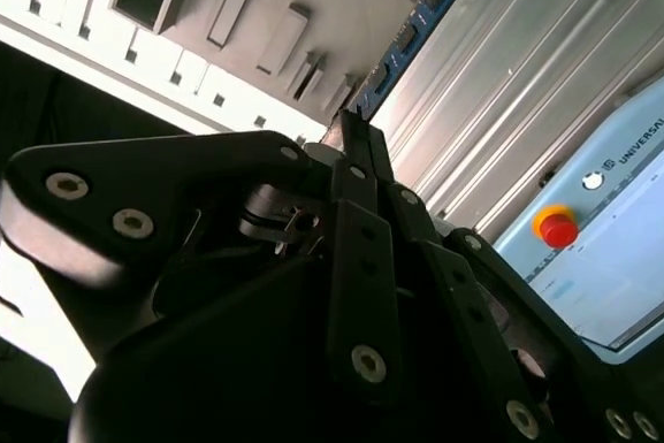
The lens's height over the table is 36.1 cm.
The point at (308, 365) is 31.8 cm above the table.
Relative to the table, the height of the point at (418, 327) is 30.1 cm.
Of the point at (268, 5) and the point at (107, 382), the point at (268, 5) is lower.
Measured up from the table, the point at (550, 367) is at 29.8 cm.
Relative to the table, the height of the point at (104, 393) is 33.0 cm.
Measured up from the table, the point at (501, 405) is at 32.1 cm.
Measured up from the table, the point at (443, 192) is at 0.0 cm.
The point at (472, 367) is 31.4 cm above the table.
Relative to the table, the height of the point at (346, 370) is 32.1 cm.
